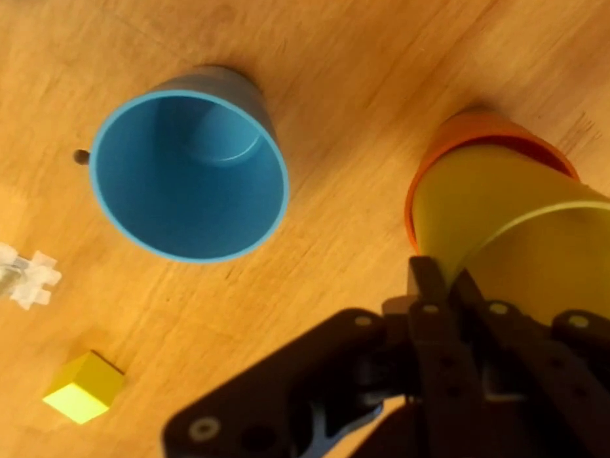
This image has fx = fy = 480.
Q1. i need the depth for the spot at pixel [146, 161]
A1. 238 millimeters

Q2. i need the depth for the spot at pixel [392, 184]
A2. 295 millimeters

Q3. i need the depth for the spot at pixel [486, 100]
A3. 268 millimeters

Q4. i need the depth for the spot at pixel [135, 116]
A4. 208 millimeters

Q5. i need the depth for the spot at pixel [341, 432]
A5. 115 millimeters

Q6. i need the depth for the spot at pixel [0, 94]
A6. 263 millimeters

